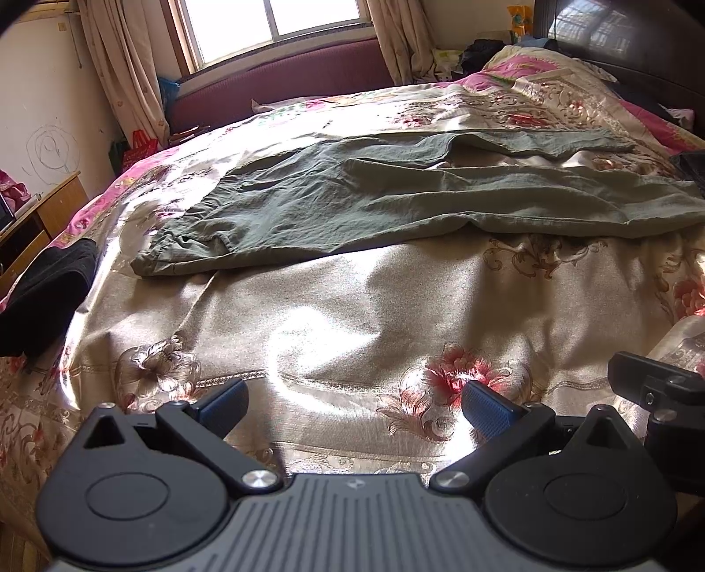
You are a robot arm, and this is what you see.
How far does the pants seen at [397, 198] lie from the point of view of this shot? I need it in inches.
~13 in
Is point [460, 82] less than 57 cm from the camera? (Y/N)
N
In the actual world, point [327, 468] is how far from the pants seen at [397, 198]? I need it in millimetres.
~275 mm
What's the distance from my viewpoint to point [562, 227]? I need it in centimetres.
~24 cm
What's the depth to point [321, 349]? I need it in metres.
~0.19 m
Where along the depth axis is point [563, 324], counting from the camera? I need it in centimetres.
~20 cm
